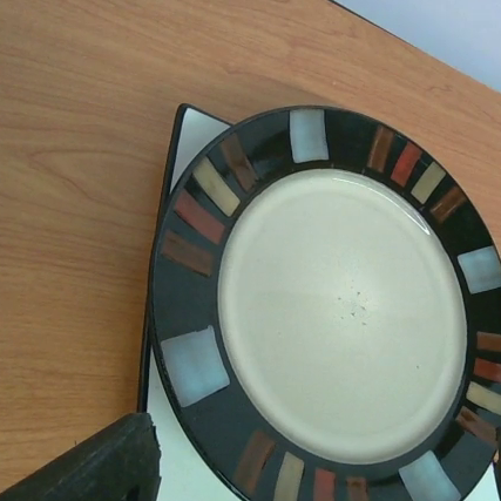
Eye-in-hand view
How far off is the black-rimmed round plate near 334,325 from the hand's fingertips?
The fingertips are 0.146 m from the black-rimmed round plate near 334,325.
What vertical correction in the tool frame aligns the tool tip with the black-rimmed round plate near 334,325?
The up/down offset of the black-rimmed round plate near 334,325 from the tool axis, in the gripper's frame, is 0.054 m down.
